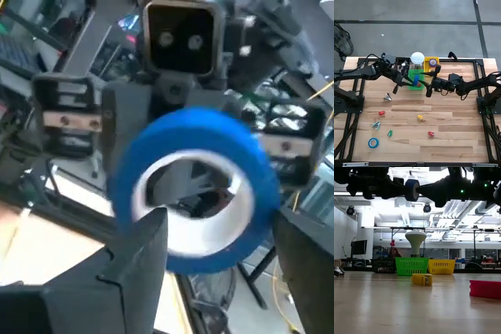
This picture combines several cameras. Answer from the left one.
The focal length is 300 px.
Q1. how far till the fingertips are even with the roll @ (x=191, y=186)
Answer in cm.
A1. 4.0 cm from the fingertips.

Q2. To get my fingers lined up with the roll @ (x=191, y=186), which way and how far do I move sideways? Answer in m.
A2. 0.014 m to the left, more or less.

